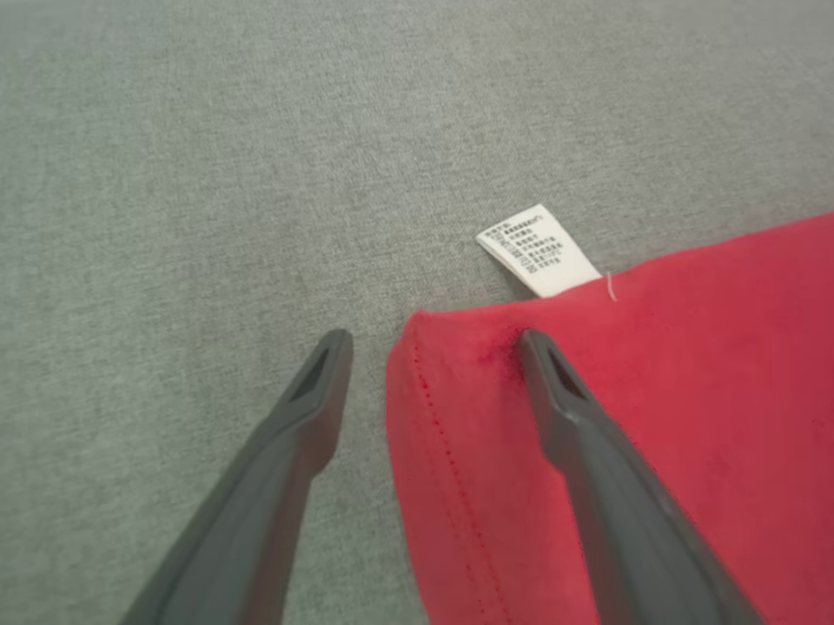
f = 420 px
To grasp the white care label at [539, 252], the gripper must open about 3 cm.
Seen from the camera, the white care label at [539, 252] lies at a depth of 13 cm.
